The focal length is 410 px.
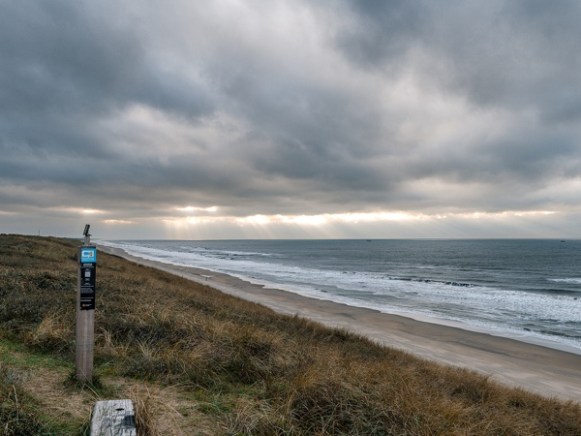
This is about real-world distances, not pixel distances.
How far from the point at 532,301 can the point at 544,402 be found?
2626 centimetres

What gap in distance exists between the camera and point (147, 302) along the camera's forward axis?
12.4 m

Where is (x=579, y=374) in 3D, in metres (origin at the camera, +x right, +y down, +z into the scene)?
(10.71, 5.81, 14.36)

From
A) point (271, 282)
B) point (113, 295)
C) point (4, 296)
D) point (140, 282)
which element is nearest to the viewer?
point (4, 296)

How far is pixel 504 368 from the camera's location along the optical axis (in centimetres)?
1477

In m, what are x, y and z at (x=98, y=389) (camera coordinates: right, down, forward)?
(-2.59, 2.32, 5.72)

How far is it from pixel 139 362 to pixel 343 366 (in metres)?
3.76

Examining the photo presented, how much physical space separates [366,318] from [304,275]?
29.5 meters

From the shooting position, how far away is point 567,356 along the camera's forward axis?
16.7 metres

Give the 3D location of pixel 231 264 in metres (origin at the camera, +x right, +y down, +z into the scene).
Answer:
(-10.40, 8.35, 74.29)

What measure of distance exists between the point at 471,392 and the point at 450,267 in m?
63.1

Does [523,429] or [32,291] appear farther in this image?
[32,291]

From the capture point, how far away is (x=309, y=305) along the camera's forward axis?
2848 centimetres

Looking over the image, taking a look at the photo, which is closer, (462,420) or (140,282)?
(462,420)

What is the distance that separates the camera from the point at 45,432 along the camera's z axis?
4168 mm

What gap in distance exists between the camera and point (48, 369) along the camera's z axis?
635 cm

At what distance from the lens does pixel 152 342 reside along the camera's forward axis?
8345mm

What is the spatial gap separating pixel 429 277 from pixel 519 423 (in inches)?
1877

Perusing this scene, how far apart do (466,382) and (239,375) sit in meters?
5.84

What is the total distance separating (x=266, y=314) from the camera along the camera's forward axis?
1706 centimetres

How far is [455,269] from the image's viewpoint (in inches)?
2487

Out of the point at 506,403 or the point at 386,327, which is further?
the point at 386,327

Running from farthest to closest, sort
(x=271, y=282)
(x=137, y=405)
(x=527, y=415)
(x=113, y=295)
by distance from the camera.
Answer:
(x=271, y=282)
(x=113, y=295)
(x=527, y=415)
(x=137, y=405)
